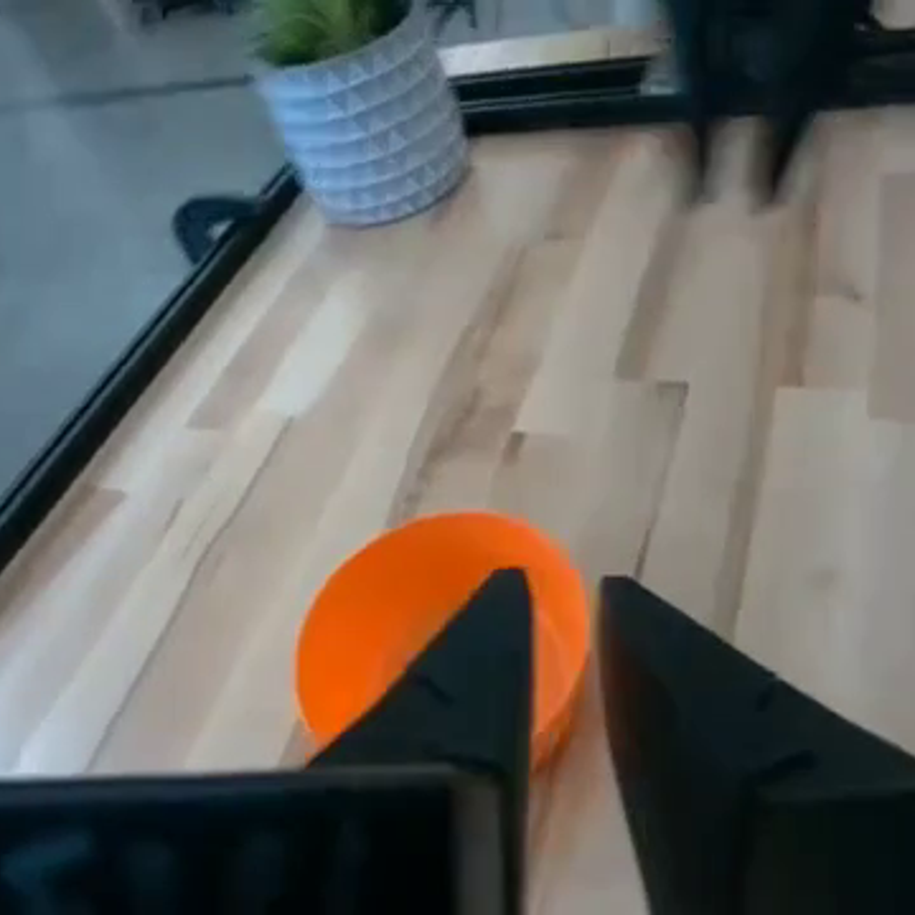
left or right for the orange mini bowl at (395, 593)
left

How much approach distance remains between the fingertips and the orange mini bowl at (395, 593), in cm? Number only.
22.9

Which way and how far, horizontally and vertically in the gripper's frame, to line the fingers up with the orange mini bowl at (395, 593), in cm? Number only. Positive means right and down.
-5.6, 12.4

